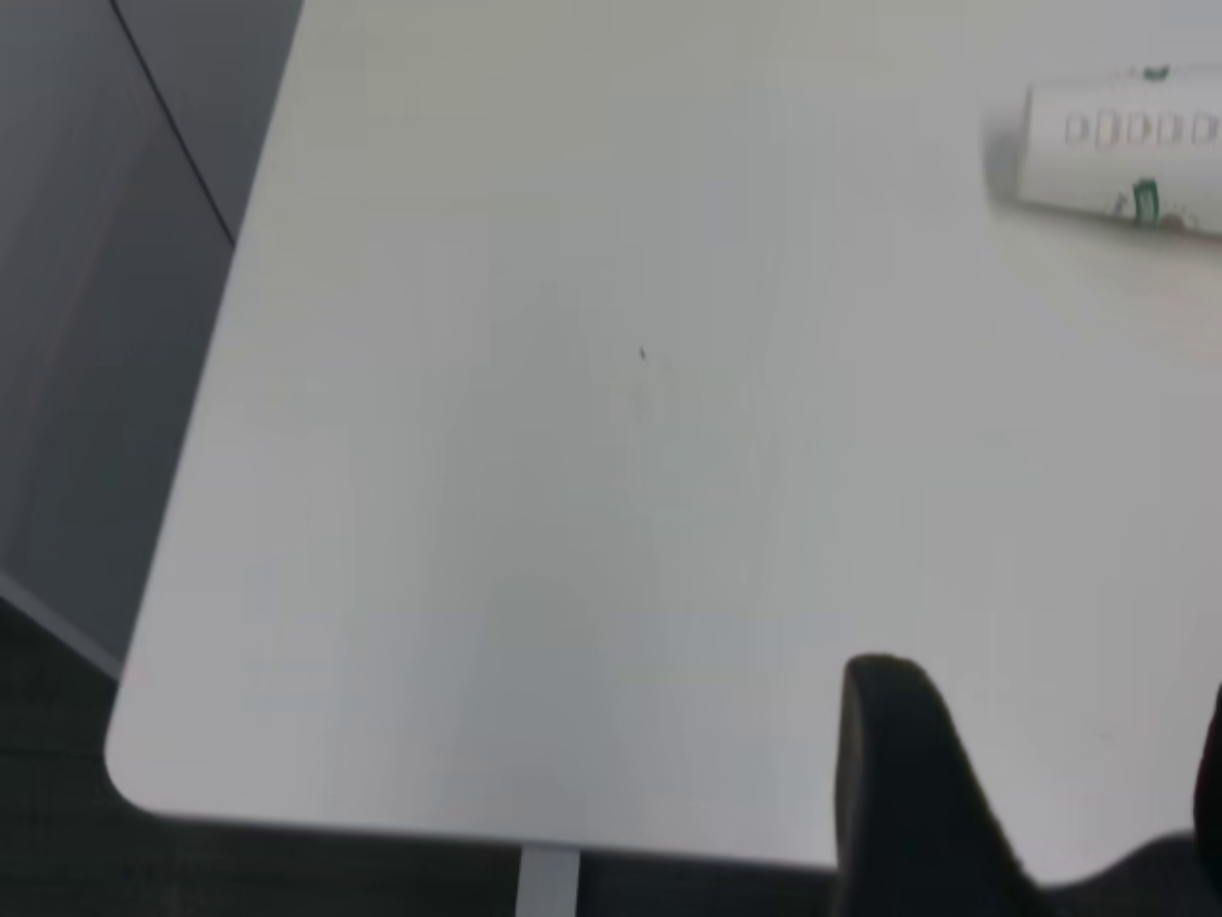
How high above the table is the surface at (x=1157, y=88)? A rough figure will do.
85 mm
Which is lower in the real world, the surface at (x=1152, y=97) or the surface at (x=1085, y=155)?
the surface at (x=1085, y=155)
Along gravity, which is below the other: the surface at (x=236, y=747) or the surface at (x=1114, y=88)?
the surface at (x=236, y=747)
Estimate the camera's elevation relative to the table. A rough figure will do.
503 mm
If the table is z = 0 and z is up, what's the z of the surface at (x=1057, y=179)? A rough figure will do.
25 mm
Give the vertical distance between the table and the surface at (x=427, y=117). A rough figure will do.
0 mm
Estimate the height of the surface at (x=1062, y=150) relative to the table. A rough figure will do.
49 mm
